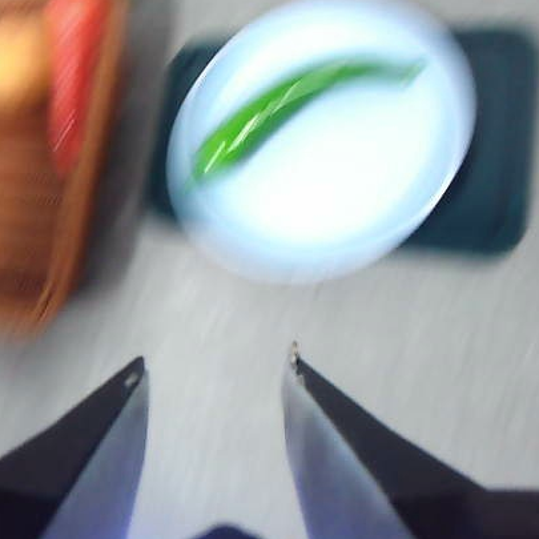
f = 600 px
Operator question: is the pepper at [242, 132] to the gripper's left in this view? (Y/N)
N
In image terms, is the dark tray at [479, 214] left of the end effector? (Y/N)
N
What's the forward offset of the pepper at [242, 132] from the fingertips along the tool axis in centimetres?
31.9
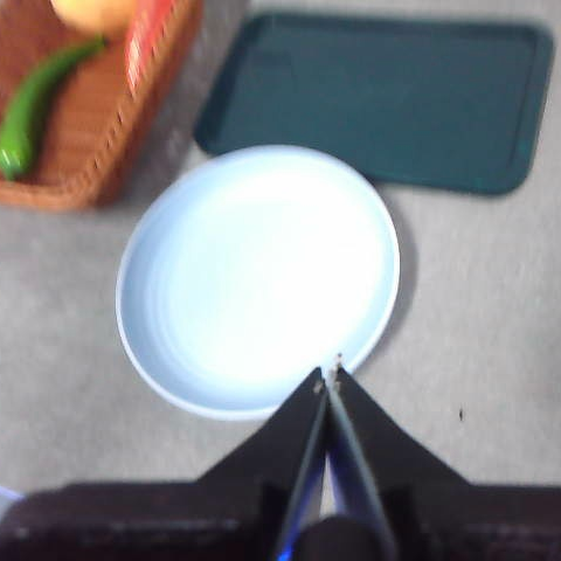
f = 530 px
Operator question: is the plate at [261, 268] to the gripper's left in this view? (Y/N)
Y
In image terms, is the pepper at [21, 129] left of the end effector? (Y/N)
Y
What's the forward offset of the pepper at [21, 129] from the fingertips along the tool axis in centimetres?
36.2
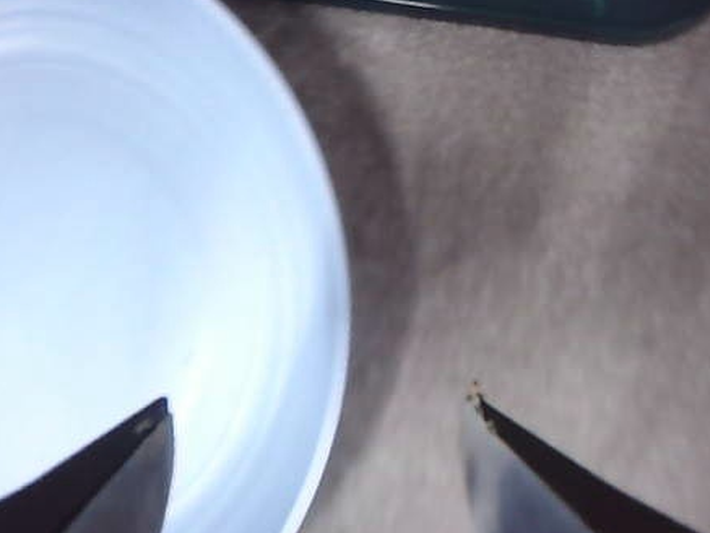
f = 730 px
Operator question: is the plate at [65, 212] to the gripper's left in this view? (Y/N)
Y
What's the forward offset of the plate from the fingertips along the tool axis in centimetres?
10.0
